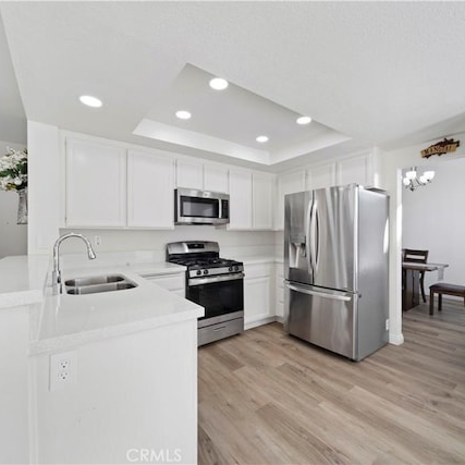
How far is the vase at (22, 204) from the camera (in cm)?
233.0
